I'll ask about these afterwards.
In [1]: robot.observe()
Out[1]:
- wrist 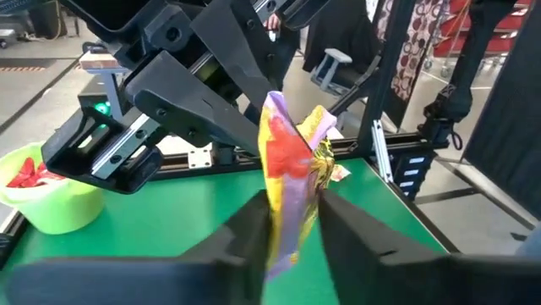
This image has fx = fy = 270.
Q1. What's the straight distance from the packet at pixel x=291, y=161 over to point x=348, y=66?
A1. 2.36 m

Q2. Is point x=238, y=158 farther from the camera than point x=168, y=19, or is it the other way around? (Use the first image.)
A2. Point x=238, y=158

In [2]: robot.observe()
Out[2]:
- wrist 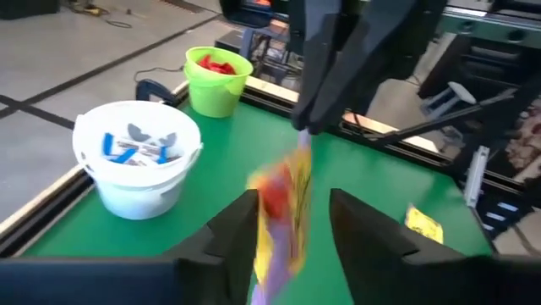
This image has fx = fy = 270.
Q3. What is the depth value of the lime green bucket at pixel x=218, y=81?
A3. 0.57 m

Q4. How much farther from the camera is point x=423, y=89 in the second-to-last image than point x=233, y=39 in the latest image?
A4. 0.95 m

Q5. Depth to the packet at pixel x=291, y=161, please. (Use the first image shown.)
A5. 0.09 m

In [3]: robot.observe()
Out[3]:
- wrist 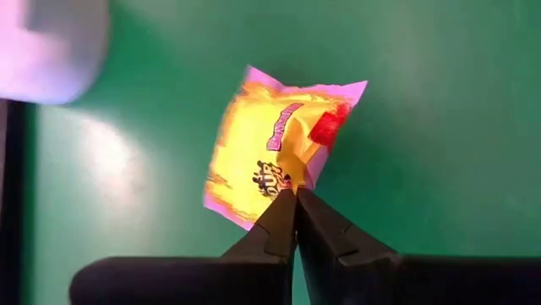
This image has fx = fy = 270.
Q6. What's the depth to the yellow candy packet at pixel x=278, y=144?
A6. 0.11 m

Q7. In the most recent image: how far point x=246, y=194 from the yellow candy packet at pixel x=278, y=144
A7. 0.03 m

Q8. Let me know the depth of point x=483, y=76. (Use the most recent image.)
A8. 0.11 m

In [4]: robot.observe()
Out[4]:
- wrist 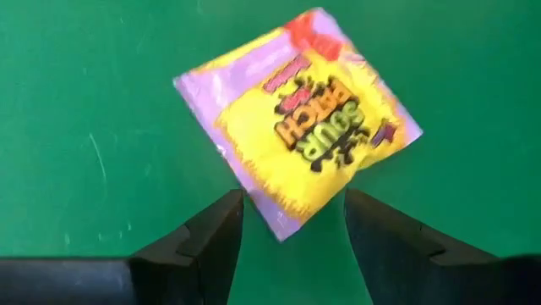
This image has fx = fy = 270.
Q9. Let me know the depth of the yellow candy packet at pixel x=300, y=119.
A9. 0.11 m

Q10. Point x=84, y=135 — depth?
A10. 0.11 m

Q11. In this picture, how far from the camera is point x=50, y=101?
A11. 0.11 m

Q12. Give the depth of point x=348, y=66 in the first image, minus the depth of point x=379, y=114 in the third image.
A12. 2.12 m

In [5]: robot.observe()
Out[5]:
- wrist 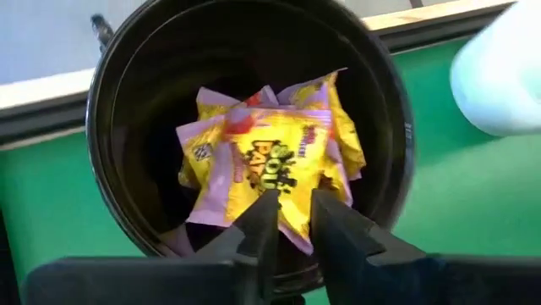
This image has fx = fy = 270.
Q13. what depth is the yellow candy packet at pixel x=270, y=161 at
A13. 0.14 m

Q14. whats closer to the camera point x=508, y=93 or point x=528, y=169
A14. Point x=508, y=93

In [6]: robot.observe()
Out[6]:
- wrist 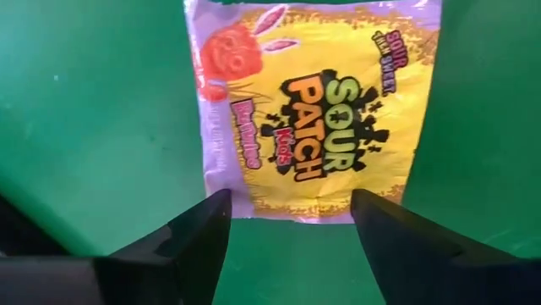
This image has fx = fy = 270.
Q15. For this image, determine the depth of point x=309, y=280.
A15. 0.13 m

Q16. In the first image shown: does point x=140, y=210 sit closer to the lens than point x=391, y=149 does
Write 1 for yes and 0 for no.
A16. 1

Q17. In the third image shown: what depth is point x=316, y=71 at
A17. 0.14 m

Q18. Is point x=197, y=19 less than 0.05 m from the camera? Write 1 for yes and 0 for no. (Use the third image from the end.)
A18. 0

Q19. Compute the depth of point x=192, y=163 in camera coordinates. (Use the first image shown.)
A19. 0.62 m

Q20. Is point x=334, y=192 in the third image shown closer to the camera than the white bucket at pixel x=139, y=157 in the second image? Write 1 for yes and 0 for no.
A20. 1

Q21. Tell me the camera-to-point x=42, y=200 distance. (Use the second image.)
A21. 0.36 m

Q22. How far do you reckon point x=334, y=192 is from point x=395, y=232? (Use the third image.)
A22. 0.03 m

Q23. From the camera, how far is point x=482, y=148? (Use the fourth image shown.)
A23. 0.13 m

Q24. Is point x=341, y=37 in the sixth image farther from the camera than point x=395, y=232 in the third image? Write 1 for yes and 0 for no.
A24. 0

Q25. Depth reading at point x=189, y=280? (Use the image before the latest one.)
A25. 0.04 m

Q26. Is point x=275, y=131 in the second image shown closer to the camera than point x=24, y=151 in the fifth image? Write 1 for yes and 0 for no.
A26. 0

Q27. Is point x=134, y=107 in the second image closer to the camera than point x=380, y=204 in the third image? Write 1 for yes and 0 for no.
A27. 0

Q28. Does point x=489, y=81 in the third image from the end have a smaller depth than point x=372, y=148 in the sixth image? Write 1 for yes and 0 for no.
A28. 0

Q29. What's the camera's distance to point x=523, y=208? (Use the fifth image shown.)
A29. 0.28 m

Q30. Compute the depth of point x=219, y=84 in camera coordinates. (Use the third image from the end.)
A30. 0.12 m

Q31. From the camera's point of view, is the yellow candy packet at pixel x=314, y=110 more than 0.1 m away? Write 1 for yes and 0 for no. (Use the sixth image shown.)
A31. 0

